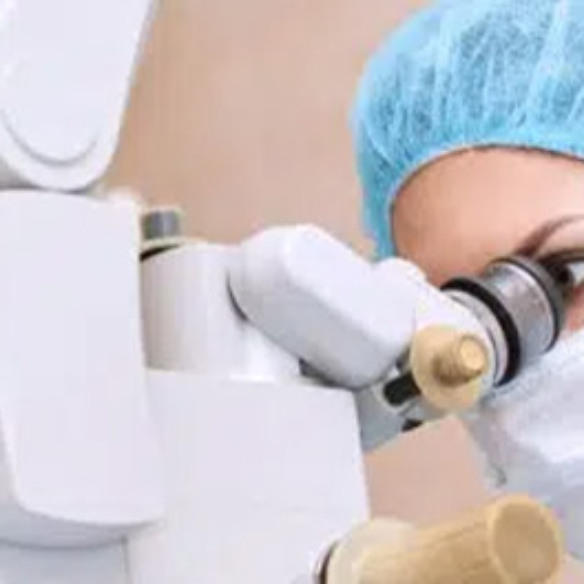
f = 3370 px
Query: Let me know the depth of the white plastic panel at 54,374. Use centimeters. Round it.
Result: Around 122 centimeters
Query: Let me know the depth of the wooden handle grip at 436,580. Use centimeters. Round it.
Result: Around 125 centimeters
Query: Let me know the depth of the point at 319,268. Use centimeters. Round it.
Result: Around 131 centimeters
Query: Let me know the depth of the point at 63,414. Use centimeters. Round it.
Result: Around 122 centimeters
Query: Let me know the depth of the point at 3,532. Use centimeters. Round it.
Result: Around 123 centimeters
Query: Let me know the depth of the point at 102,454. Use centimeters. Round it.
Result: Around 124 centimeters
